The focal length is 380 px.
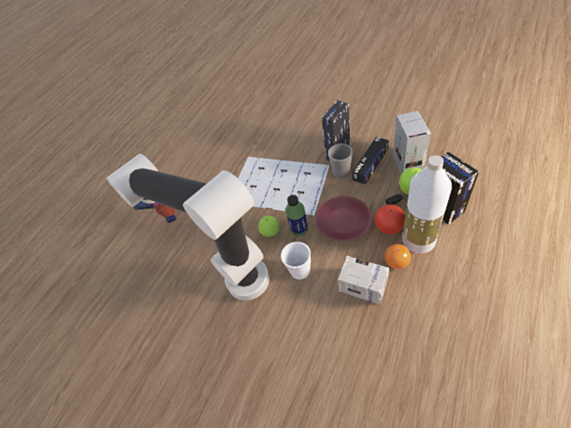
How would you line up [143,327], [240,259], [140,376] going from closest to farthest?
[240,259], [140,376], [143,327]

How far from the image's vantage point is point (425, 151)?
43.34 inches

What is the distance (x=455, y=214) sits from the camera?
1.039m

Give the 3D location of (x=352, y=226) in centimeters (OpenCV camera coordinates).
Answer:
(19.6, 3.5, 110.4)

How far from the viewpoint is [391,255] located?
0.973 m

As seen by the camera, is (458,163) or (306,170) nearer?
(458,163)

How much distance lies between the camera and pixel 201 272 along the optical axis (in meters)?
1.099

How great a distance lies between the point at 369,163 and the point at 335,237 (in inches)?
11.02

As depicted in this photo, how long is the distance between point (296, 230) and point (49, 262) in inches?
31.61

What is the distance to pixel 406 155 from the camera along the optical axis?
110.5cm

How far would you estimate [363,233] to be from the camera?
1068 millimetres

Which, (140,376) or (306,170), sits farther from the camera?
(306,170)

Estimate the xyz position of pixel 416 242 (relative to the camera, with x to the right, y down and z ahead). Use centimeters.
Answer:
(34.0, 7.6, 98.8)

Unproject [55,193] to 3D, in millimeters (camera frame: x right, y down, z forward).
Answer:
(-850, -74, 1404)

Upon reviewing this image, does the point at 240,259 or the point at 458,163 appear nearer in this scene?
the point at 240,259

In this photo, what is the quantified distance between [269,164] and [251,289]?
48.7cm

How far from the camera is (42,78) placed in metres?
1.949

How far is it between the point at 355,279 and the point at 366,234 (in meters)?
0.193

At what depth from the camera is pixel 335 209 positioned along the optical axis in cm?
114.9

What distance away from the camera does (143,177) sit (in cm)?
85.5

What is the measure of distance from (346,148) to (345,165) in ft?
0.191

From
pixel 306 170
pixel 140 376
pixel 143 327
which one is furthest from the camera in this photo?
pixel 306 170

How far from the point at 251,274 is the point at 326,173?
0.454 meters
